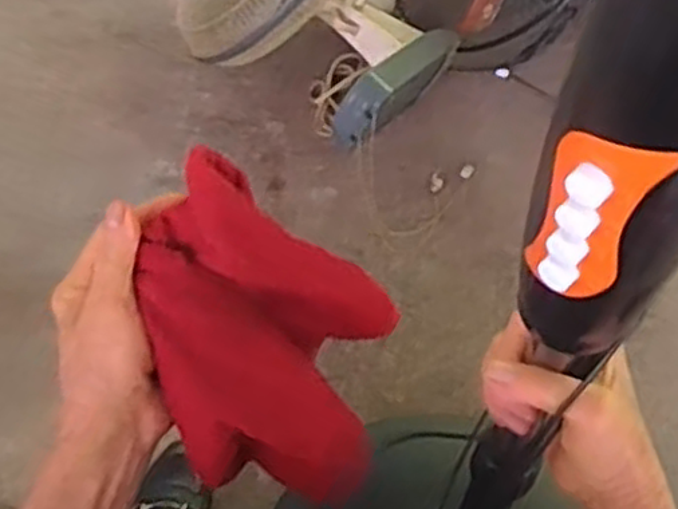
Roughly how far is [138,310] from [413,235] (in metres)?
0.746

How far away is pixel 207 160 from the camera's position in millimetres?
439

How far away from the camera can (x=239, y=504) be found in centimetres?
95.4

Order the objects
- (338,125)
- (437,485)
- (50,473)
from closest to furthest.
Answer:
(50,473)
(437,485)
(338,125)

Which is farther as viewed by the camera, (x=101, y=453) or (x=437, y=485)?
(x=437, y=485)

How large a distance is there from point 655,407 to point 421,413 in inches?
10.74

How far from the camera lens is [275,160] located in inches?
48.26

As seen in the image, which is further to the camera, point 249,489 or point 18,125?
point 18,125

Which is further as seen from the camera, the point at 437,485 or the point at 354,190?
the point at 354,190

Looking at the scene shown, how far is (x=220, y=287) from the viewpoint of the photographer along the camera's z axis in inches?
17.41

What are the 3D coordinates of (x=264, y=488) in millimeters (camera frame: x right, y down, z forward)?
(-80, 252, 945)

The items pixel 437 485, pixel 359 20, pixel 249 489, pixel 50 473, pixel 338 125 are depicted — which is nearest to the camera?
pixel 50 473

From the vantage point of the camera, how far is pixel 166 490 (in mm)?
919

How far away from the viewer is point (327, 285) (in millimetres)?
461

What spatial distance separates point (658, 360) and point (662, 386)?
31mm

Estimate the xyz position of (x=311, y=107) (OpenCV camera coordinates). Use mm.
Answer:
(-39, -210, 1254)

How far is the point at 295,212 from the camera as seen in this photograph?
118.3 cm

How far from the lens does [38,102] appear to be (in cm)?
128.0

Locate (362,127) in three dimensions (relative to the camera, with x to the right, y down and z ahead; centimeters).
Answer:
(2.9, -15.5, 106.7)

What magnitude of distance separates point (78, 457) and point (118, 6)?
43.12 inches

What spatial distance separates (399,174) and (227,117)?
0.271 metres

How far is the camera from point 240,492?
3.138 ft

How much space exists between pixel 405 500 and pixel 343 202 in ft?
1.461
